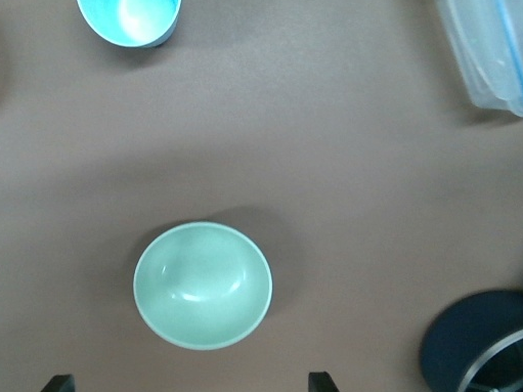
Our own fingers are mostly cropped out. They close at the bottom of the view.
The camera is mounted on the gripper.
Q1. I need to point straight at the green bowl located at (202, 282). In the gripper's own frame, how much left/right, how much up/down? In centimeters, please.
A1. Left 0.6 cm; down 2.6 cm.

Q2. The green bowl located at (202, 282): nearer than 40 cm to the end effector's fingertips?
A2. Yes.

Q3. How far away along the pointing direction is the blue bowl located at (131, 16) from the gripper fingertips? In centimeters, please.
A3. 22.1 cm.

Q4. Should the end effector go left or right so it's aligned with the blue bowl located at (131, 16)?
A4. Left.

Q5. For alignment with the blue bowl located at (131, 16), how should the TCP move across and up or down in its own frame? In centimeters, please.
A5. Left 6.7 cm; up 23.3 cm.

